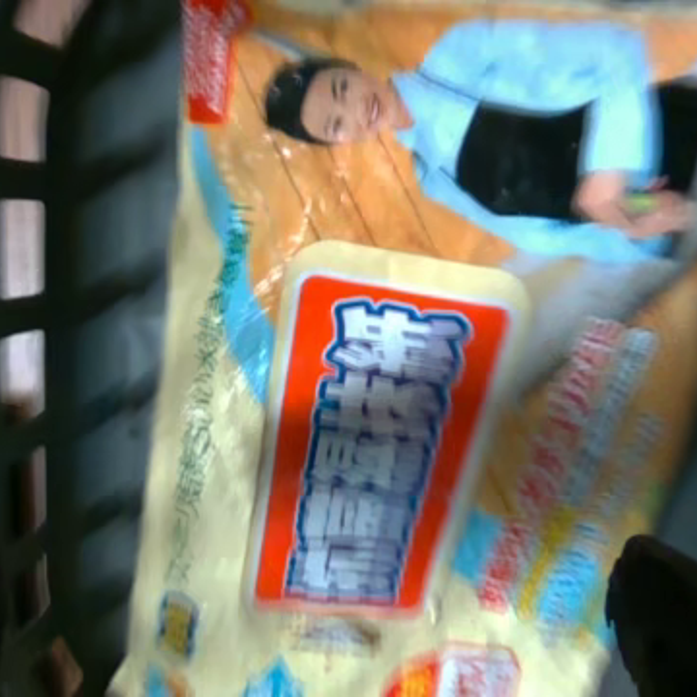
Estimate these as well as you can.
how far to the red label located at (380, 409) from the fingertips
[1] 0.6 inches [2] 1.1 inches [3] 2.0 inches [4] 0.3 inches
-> [3] 2.0 inches
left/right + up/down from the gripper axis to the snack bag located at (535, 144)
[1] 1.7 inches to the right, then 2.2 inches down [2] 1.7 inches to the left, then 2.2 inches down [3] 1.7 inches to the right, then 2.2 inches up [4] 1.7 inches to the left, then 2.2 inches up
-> [3] 1.7 inches to the right, then 2.2 inches up
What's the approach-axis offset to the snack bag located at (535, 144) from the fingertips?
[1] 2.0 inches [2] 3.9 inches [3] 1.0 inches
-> [1] 2.0 inches
